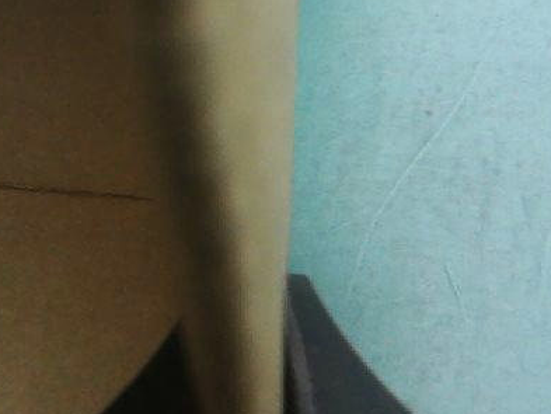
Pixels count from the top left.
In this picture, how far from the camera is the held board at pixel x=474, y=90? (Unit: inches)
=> 8.8 inches
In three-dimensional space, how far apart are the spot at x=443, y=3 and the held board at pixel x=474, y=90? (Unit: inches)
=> 1.5 inches
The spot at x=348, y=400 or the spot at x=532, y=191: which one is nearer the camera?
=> the spot at x=348, y=400
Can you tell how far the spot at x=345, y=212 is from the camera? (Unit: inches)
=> 8.4 inches
